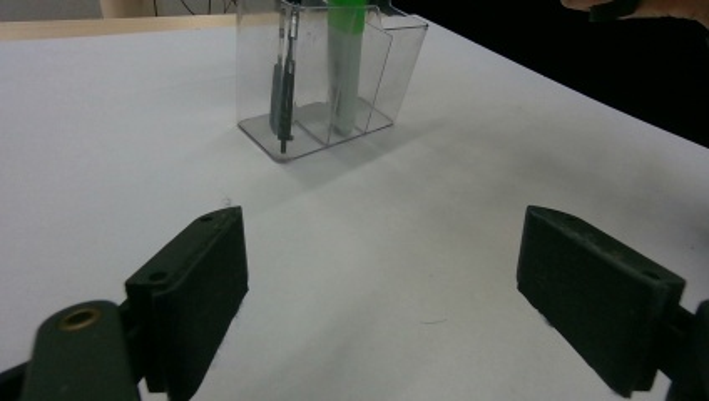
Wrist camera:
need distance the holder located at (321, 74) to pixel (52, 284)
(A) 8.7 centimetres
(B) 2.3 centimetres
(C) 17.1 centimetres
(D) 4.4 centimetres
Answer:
C
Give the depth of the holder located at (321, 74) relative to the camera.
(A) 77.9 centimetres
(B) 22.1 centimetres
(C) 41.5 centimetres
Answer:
B
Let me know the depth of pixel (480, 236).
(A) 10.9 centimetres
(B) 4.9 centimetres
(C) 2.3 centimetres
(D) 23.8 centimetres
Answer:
D
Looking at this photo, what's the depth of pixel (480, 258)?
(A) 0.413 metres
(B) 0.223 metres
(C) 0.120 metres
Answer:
B
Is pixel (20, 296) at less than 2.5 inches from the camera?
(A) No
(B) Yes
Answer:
A
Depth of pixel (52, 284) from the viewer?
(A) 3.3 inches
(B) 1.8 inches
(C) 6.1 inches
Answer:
C
